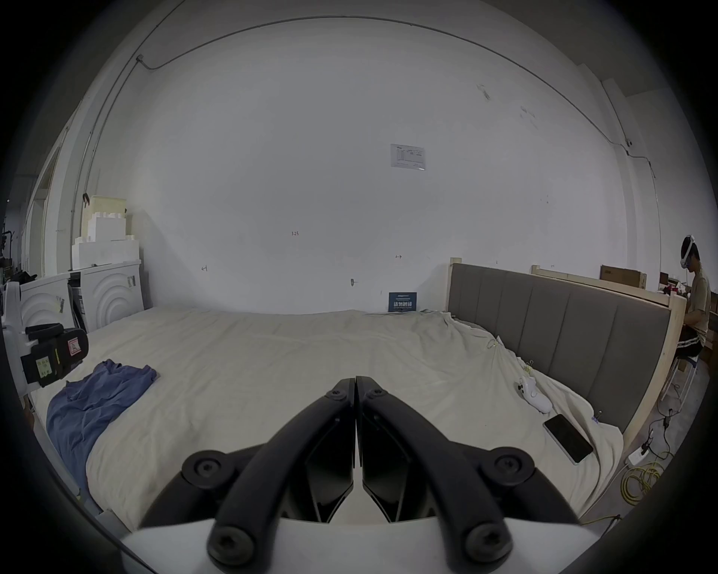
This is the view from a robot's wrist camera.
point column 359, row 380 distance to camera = 10.1 centimetres
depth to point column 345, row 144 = 110.0 centimetres
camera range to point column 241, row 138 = 102.6 centimetres
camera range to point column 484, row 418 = 36.9 centimetres
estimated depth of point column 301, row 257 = 119.8 centimetres
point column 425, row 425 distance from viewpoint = 6.2 centimetres
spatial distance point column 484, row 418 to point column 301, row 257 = 113.8 centimetres
